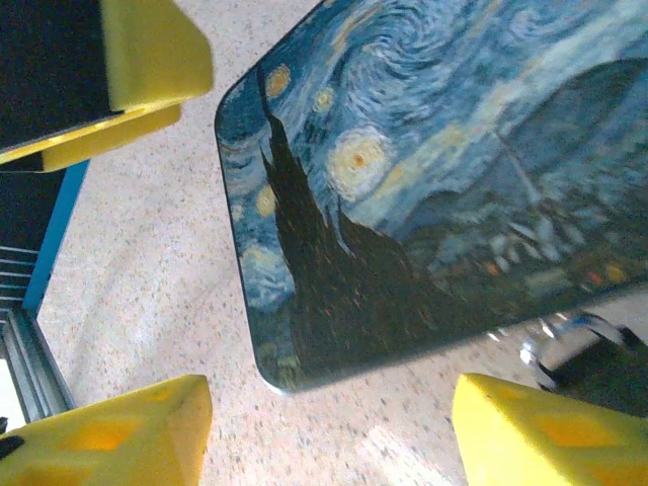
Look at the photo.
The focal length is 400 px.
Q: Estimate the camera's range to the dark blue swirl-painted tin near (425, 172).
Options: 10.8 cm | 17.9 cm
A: 10.8 cm
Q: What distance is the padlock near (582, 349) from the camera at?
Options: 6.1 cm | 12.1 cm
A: 12.1 cm
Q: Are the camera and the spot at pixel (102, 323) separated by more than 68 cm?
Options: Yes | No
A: No
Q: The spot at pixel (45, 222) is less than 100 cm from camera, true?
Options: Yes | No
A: Yes
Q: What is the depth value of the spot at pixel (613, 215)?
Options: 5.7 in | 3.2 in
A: 3.2 in
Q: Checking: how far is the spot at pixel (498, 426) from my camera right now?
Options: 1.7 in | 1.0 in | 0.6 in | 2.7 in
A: 2.7 in
